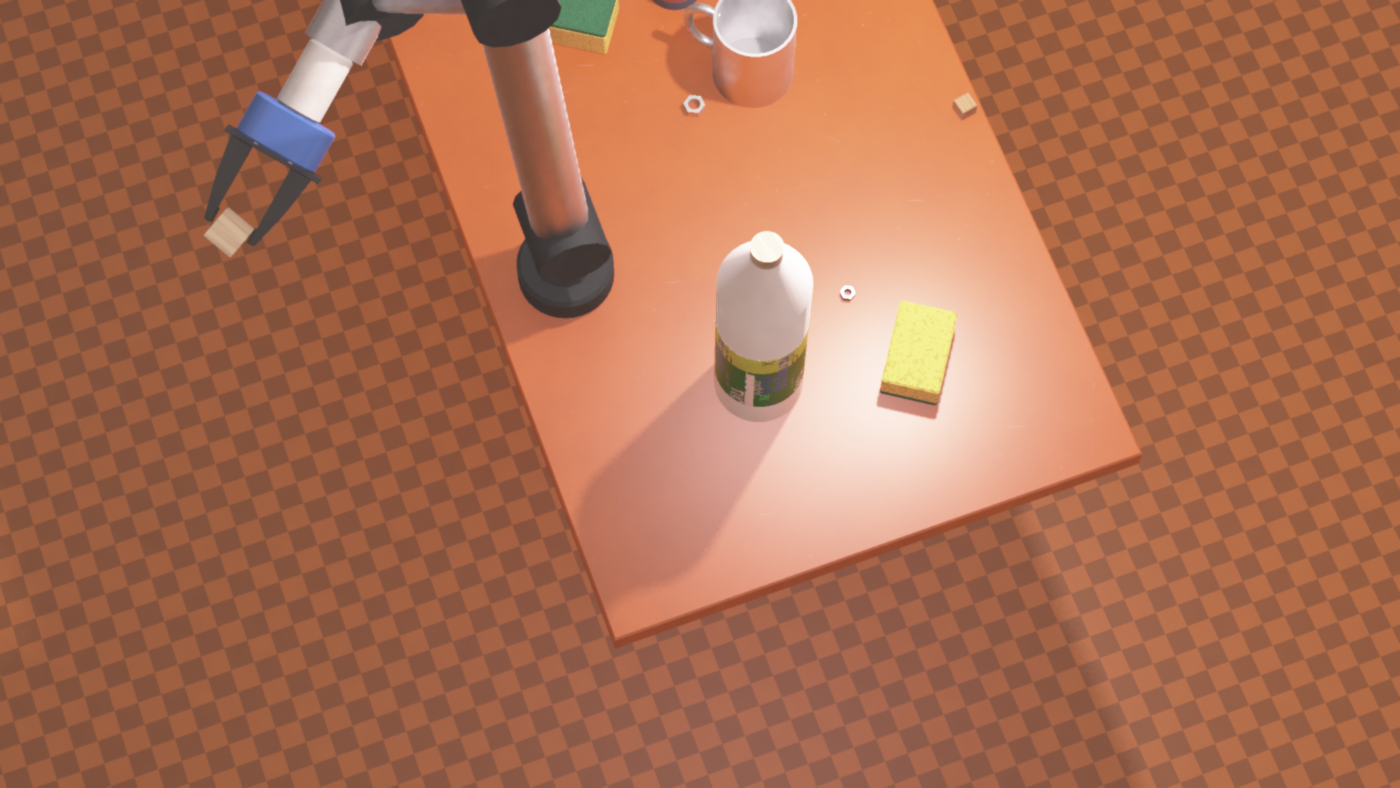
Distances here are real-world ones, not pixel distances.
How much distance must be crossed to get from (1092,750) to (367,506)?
0.965 metres

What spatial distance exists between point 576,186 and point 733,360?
220 mm

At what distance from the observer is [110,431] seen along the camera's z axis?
3.566 metres

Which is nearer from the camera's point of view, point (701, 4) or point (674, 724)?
point (701, 4)

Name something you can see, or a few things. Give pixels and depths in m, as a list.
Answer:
- nut [692, 111]: 2.829 m
- block [229, 232]: 2.424 m

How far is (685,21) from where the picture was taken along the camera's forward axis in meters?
2.814

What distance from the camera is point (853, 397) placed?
2722 mm

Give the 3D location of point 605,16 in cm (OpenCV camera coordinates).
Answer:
(-9.7, -38.8, 283.6)

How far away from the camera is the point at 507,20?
219.7 centimetres

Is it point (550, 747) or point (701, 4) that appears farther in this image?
point (550, 747)

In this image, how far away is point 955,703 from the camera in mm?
3434

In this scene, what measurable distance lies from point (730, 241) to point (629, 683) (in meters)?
0.843

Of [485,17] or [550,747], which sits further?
[550,747]

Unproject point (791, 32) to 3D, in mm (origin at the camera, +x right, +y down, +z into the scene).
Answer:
(91, -361, 2753)

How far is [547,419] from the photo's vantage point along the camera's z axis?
2.711 metres

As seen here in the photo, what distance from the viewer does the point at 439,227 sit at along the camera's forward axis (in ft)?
12.068

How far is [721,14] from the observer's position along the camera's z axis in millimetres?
2789

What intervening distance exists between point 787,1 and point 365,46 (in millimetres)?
527
